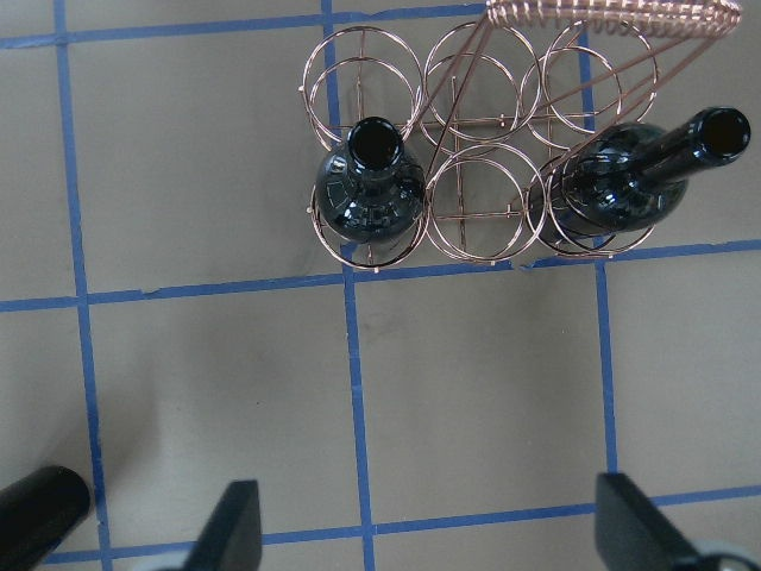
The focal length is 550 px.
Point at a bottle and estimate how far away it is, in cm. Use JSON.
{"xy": [371, 183], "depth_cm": 28.3}
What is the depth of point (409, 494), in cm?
51.8
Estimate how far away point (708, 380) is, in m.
0.527
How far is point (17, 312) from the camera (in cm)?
50.0
